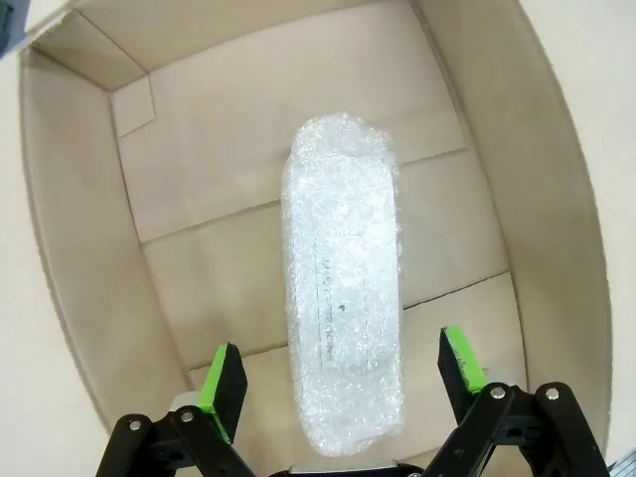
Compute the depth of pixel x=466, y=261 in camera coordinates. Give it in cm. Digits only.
23.1
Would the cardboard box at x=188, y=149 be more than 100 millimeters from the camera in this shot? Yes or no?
Yes.
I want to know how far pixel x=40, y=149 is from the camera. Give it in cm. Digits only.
14.6
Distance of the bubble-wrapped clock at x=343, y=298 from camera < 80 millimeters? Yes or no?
No.
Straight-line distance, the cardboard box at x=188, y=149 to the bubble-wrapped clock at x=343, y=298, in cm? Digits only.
15.2
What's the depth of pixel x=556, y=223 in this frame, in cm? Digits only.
16.2
